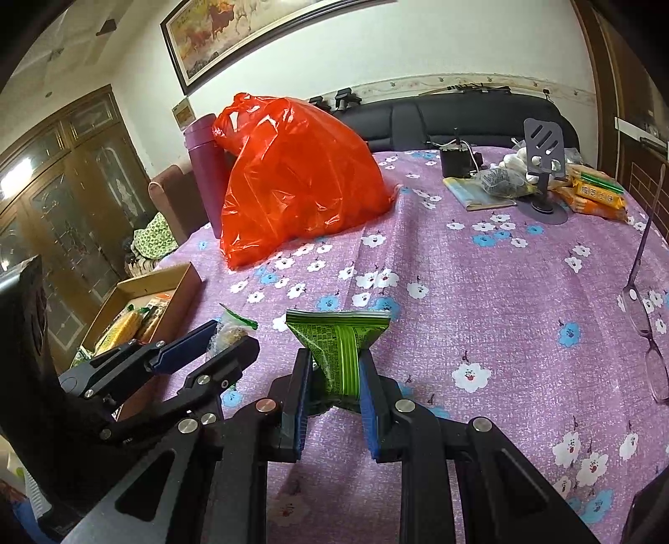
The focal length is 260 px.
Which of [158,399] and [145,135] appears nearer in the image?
[158,399]

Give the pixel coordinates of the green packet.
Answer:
(341, 347)

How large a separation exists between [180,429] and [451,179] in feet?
1.440

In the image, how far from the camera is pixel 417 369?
0.170 metres

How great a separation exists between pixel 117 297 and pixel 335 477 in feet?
1.525

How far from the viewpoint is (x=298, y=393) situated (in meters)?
0.086

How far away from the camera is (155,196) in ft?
3.674

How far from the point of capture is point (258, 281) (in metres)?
0.305

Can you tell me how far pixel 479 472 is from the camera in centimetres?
4.7

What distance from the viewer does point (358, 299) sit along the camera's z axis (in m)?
0.237

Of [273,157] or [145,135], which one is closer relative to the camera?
[273,157]

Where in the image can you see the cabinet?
(71, 201)

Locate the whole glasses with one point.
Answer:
(646,327)

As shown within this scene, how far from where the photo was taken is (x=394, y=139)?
3.831 ft

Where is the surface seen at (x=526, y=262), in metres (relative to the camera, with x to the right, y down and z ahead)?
(0.194, -0.026, 0.199)

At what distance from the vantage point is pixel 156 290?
0.361 metres

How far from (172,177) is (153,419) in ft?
4.688

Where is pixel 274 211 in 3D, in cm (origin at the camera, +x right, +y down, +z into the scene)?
(-7.1, -9.7, 30.9)

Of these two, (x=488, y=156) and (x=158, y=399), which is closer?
(x=158, y=399)

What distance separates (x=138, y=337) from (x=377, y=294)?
0.285 metres
